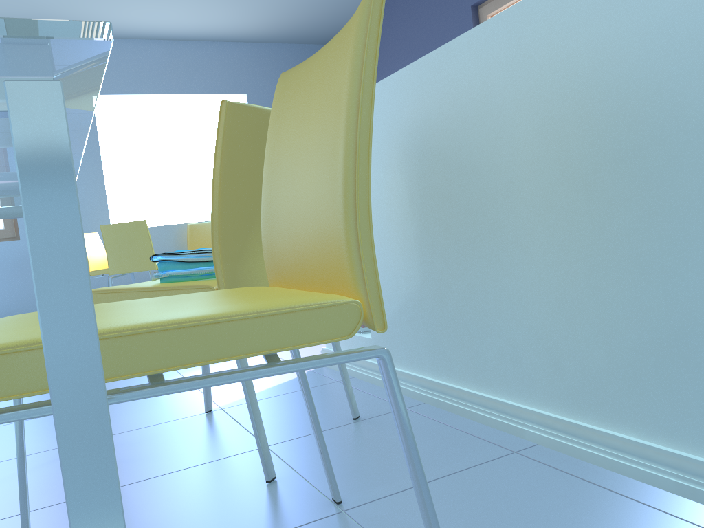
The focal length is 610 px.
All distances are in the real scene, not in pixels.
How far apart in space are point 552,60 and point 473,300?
505 mm

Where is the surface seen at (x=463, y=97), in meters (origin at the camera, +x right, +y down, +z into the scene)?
(0.22, -0.34, 1.23)

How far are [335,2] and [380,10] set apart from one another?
5276 mm

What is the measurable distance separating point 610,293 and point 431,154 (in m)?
0.54

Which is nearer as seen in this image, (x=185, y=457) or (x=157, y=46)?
(x=185, y=457)

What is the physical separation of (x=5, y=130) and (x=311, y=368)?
0.38 m

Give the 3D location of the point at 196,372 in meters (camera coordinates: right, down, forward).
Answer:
(-0.56, 0.39, 2.21)

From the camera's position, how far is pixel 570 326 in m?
1.05

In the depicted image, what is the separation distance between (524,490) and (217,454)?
659 mm

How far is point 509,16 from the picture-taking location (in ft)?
3.56

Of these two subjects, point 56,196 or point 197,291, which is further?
point 197,291

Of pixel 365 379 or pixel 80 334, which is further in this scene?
pixel 365 379

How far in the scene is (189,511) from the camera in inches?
40.7

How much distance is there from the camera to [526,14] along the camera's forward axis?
105 centimetres

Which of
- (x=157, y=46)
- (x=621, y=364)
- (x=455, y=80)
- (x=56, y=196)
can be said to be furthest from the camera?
(x=157, y=46)

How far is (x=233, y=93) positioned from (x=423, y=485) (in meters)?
6.05

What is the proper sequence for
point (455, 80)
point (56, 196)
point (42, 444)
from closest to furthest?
point (56, 196) < point (455, 80) < point (42, 444)

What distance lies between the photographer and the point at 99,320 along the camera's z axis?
644 millimetres

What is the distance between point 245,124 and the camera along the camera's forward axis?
3.70ft

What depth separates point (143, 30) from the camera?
5.61 meters

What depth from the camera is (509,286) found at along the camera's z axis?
3.88 feet

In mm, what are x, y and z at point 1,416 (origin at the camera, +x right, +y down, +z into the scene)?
(-281, 122, 489)

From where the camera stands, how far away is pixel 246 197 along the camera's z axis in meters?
1.16
